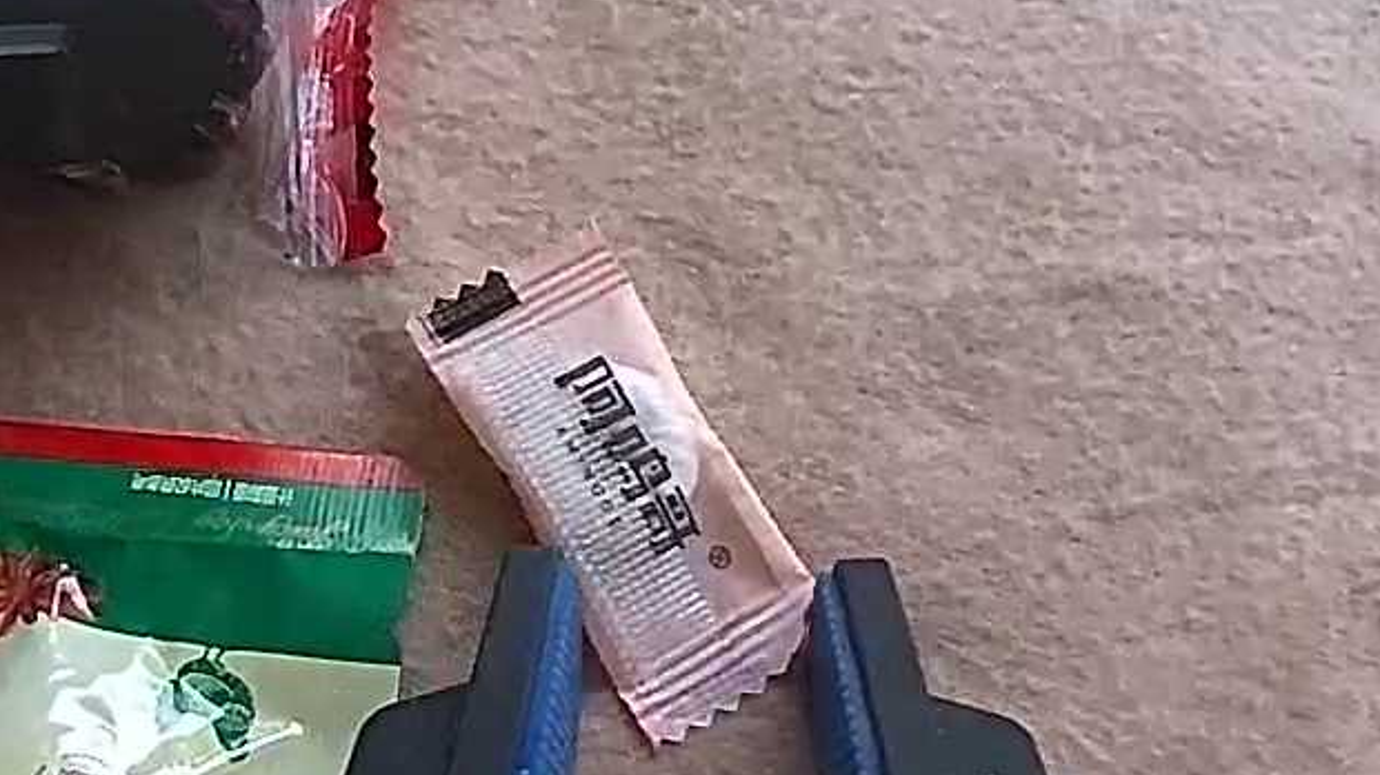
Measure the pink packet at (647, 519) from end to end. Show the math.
Actual span ~ 5.0 cm
Edge pixels: (502, 271), (748, 693)
Span in the image = sqrt((748 - 502)**2 + (693 - 271)**2) = 488 px
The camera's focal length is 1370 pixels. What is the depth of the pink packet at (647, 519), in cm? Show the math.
Distance from the camera = focal length * actual span / span in the image = 1370 * 5.0 / 488 = 14.0 cm
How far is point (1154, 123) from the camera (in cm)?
15.7
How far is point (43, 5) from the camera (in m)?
0.116
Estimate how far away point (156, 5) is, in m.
0.127
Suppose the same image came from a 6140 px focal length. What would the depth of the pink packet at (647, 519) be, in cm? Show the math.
Distance from the camera = focal length * actual span / span in the image = 6140 * 5.0 / 488 = 62.9 cm
